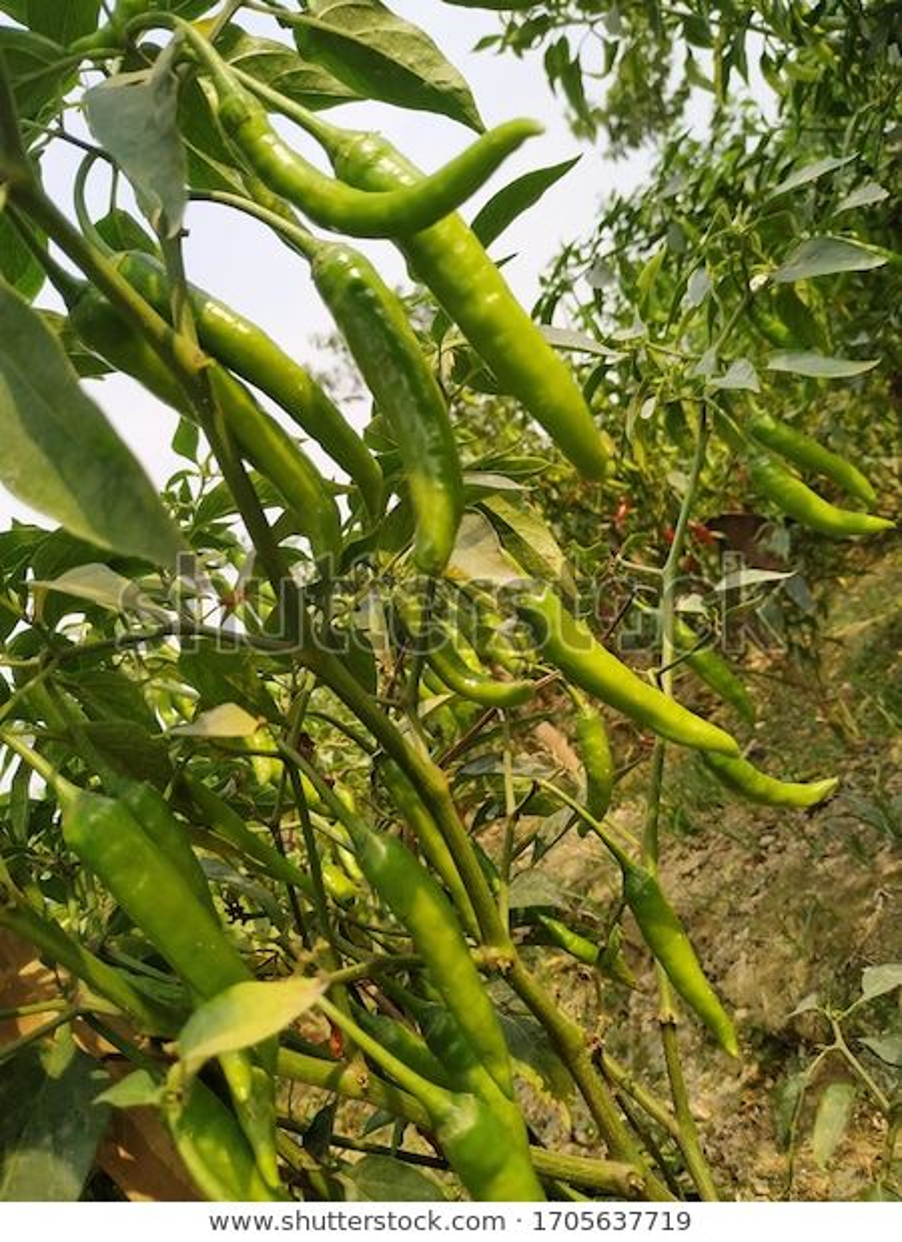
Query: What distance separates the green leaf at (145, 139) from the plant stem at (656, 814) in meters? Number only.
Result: 0.34
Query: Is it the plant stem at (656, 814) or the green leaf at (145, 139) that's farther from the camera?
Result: plant stem
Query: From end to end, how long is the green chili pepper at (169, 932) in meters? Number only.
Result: 0.11
